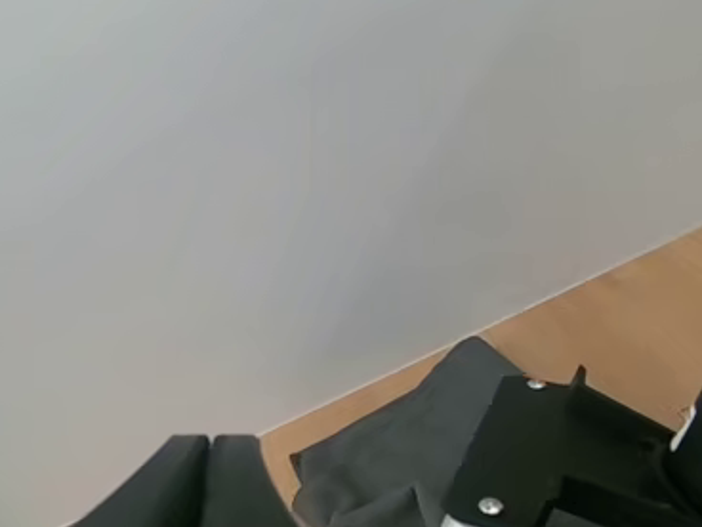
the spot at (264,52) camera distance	444 millimetres
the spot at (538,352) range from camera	576 millimetres
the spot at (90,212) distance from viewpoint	475 millimetres
